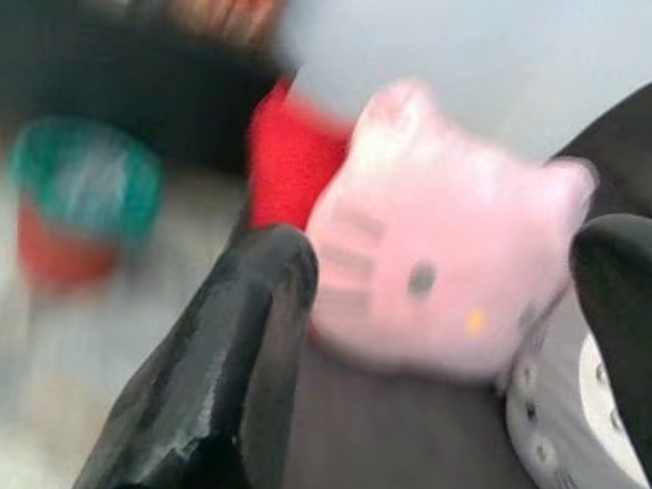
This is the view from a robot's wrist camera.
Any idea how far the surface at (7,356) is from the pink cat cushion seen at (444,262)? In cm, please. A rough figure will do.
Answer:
Roughly 77 centimetres.
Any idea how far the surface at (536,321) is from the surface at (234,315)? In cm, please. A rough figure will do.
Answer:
Roughly 75 centimetres.
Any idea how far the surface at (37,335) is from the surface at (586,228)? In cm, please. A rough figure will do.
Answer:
Roughly 112 centimetres.
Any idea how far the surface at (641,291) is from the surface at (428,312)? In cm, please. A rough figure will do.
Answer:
Roughly 61 centimetres.
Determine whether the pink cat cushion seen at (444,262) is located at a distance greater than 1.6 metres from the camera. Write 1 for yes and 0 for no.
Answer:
0
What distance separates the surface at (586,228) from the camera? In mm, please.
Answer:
Roughly 100 millimetres.
